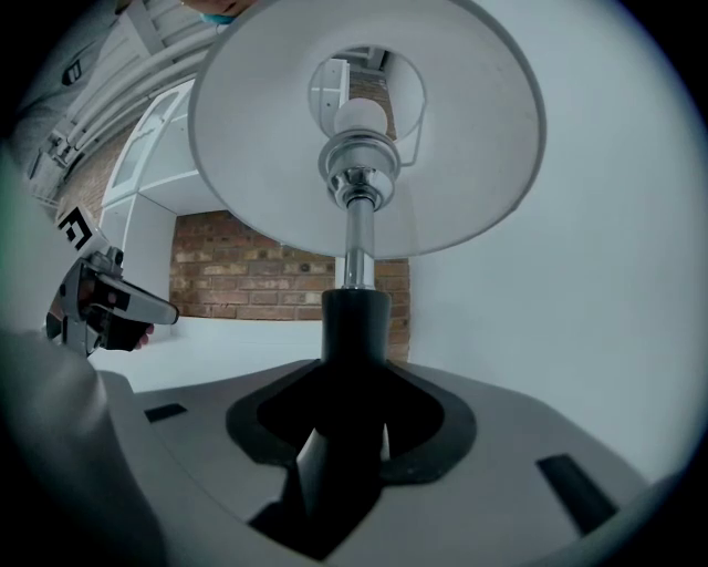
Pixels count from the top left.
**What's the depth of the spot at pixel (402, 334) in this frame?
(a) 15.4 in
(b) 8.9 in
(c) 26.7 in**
c

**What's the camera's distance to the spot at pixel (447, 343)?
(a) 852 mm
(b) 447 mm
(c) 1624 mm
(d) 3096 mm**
b

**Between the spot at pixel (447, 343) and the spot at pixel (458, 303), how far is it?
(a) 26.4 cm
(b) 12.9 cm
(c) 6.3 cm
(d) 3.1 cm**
b

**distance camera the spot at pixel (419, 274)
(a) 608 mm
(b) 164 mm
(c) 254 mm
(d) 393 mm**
a

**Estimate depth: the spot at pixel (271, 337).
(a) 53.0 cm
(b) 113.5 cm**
a

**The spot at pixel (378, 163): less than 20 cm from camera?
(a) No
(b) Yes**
b

